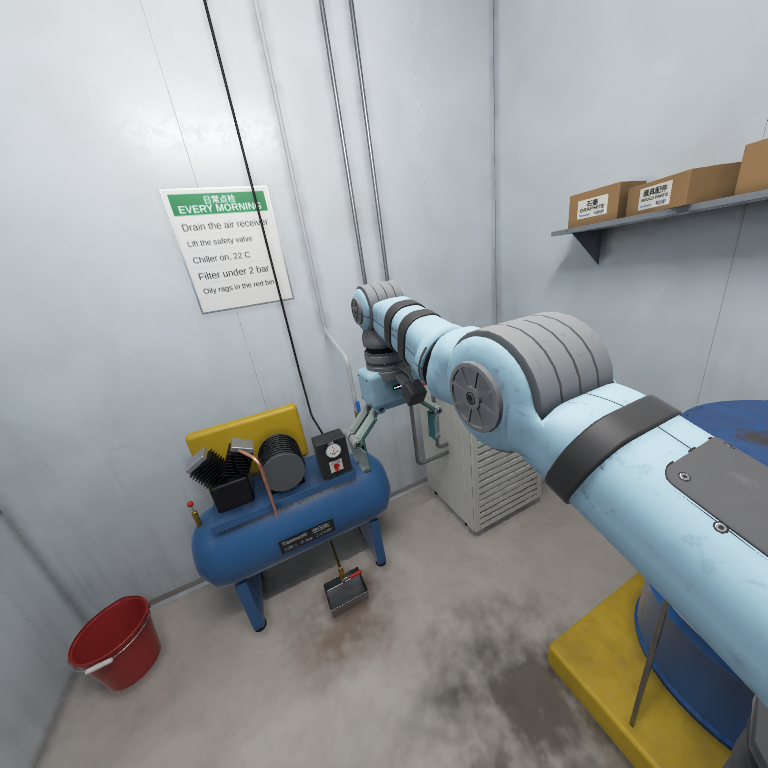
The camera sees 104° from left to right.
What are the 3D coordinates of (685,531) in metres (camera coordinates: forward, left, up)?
(0.118, -0.119, -0.058)

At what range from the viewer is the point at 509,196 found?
71.53 inches

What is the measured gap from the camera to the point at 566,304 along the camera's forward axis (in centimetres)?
167.8

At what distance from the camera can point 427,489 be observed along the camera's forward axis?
2.237 m

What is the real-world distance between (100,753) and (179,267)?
1.956 m

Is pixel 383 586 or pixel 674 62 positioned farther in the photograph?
pixel 383 586

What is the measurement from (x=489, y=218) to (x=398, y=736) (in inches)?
101.34

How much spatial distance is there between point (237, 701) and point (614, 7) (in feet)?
10.436

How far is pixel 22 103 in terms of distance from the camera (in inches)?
40.77

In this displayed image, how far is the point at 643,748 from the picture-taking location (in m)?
0.898

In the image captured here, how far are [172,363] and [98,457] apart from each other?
551 millimetres

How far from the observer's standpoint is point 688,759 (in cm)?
86.7

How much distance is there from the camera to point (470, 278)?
1.995 meters

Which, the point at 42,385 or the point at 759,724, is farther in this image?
the point at 42,385

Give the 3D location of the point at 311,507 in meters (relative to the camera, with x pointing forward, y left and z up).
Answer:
(1.426, 0.346, -0.590)

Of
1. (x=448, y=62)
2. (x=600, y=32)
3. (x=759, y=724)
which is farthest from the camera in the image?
(x=448, y=62)

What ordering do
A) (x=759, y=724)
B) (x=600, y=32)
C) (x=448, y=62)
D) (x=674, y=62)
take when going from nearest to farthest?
1. (x=759, y=724)
2. (x=674, y=62)
3. (x=600, y=32)
4. (x=448, y=62)

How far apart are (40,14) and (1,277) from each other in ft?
2.938

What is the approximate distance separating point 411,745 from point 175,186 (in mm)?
2329

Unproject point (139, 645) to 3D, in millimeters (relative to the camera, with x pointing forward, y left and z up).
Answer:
(1330, 1089, -1165)

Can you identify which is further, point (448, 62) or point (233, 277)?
point (448, 62)

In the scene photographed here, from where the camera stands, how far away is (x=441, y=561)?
1681 millimetres

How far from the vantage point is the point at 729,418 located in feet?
2.955
